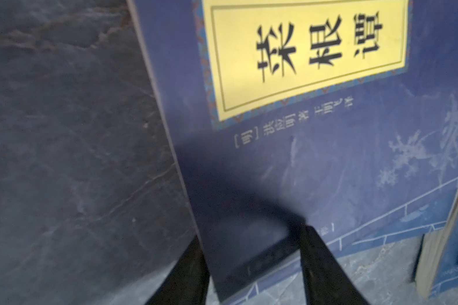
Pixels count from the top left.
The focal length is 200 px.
How far does the arm still need to advance before the fingertips are even with the label located at <288, 45> in mm? Roughly is fine. Reply in plain English. Answer: 10 mm more.
What lateral offset separates the label located at <288, 45> from the gripper's fingertips in mm? Roughly is fine. Reply in plain English. Answer: 13 mm right to line up with the label located at <288, 45>.
In this wrist-cam shot, should you move up or down to point straight at the label located at <288, 45>? Reply in plain English. Answer: The gripper should go up.
